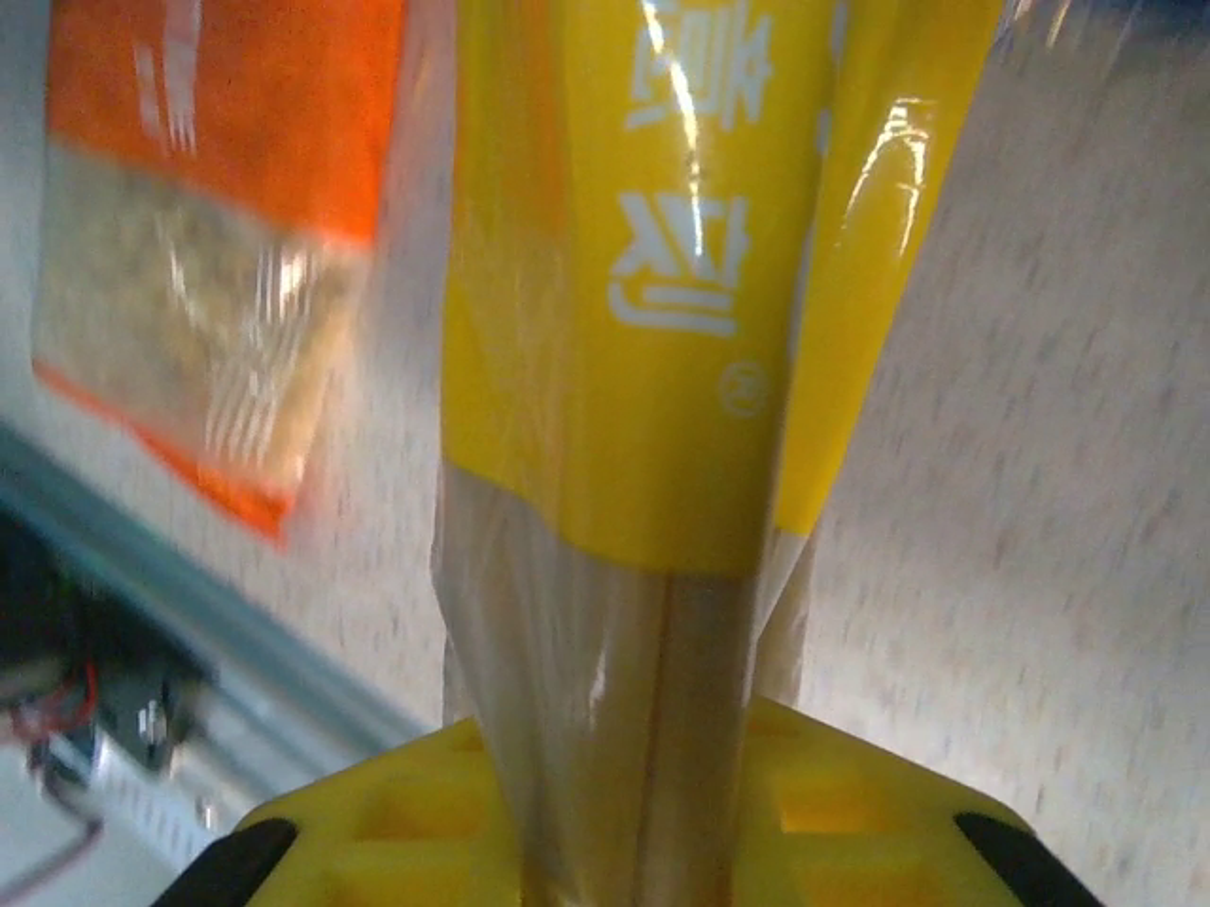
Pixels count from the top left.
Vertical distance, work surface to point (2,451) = 0.0 centimetres
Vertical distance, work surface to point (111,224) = 3.4 centimetres
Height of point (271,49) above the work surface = 3.8 centimetres
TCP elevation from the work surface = 15.8 centimetres
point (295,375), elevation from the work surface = 1.6 centimetres
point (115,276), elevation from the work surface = 3.3 centimetres
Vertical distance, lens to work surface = 24.0 centimetres
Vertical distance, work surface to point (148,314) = 3.1 centimetres
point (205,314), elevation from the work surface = 2.8 centimetres
